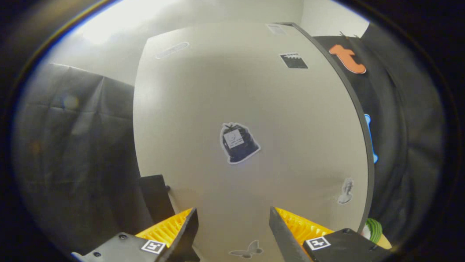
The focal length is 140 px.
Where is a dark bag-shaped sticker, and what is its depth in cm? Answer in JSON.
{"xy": [239, 145], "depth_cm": 19.0}
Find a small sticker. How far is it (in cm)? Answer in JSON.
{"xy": [318, 243], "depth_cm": 6.3}
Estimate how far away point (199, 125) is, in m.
0.198
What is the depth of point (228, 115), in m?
0.194
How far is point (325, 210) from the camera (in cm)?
17.1
